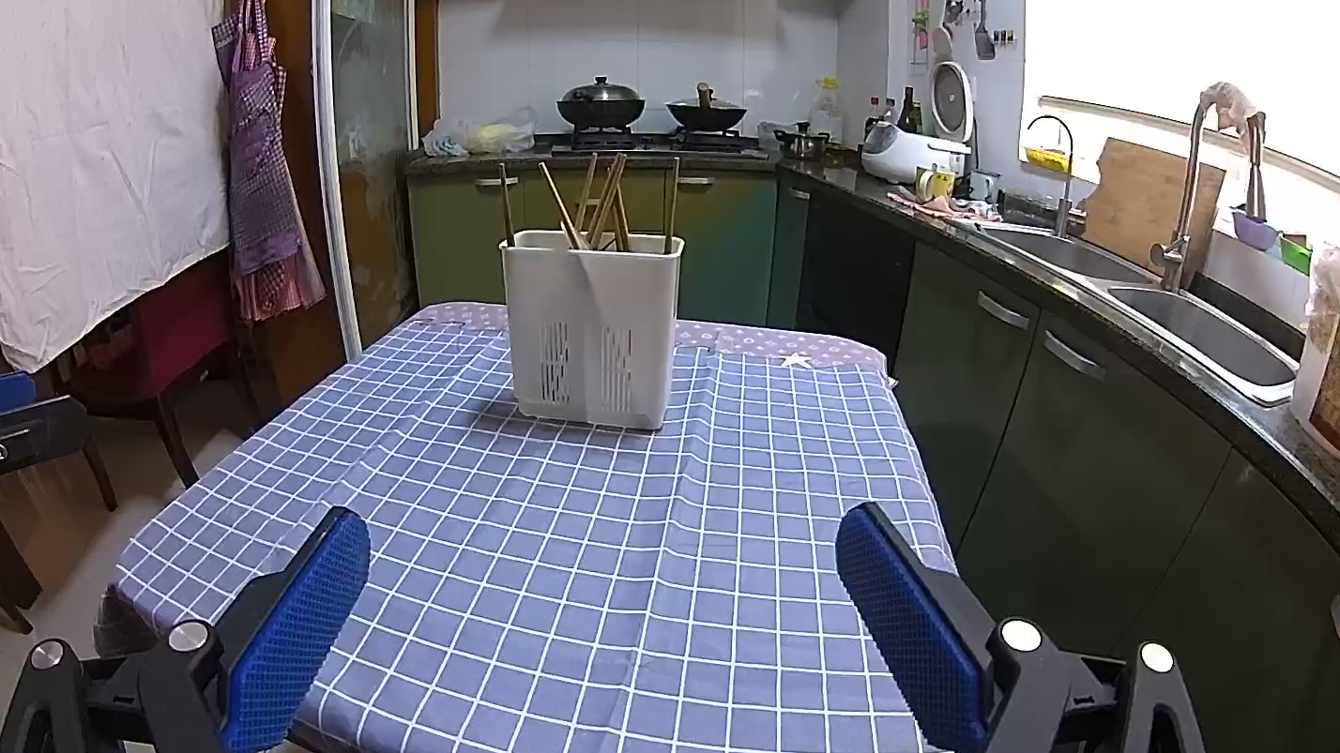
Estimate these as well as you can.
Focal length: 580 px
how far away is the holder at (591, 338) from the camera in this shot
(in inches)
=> roughly 18.6in
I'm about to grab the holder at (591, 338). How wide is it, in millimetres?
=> roughly 138mm
